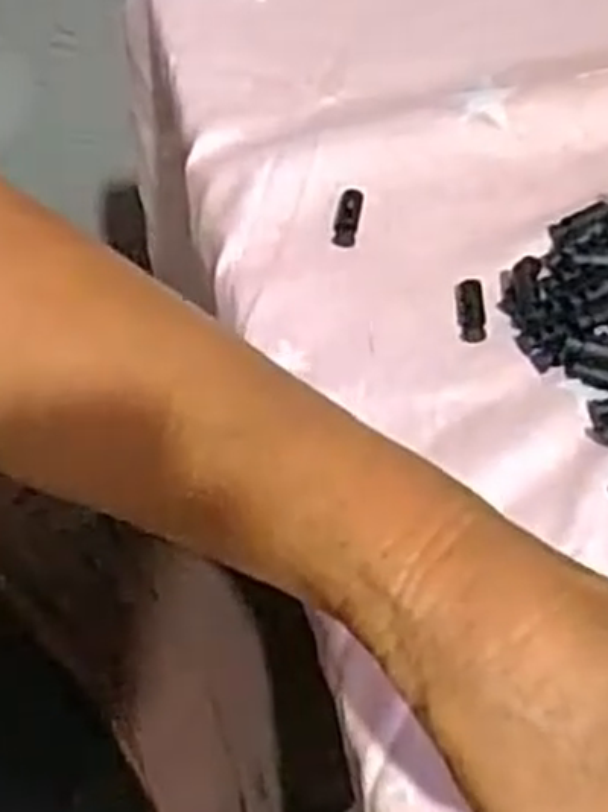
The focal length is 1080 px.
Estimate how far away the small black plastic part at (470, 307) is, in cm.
41.6
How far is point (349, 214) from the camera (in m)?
0.44
